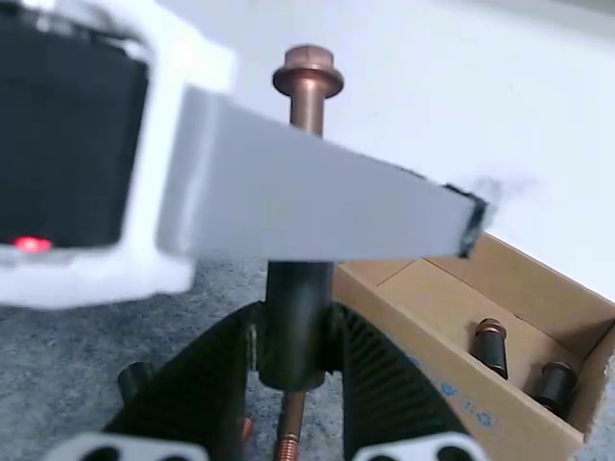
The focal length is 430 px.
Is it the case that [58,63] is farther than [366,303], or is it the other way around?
[366,303]

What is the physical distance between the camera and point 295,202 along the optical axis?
6.3cm

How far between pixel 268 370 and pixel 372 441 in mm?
42

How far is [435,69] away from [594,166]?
0.169m

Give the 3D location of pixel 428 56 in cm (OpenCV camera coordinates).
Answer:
(10.7, -17.2, 42.7)

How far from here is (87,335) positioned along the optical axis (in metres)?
0.241

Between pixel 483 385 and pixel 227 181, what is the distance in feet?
0.675

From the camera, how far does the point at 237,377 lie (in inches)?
3.68

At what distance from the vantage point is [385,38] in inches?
17.53

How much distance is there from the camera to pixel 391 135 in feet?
1.560

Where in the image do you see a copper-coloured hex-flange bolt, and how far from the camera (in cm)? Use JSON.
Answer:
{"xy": [307, 78], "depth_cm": 11.5}

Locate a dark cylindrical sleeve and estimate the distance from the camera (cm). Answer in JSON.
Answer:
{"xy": [293, 289], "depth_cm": 11.0}

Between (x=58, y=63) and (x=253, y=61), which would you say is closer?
(x=58, y=63)

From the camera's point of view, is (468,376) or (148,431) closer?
(148,431)

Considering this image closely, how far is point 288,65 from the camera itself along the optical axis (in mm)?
114

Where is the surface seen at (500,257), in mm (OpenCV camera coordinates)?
(144, 21, 346)

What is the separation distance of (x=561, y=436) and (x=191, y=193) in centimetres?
21.8

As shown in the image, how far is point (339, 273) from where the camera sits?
0.856 ft

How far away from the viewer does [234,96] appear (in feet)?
1.917
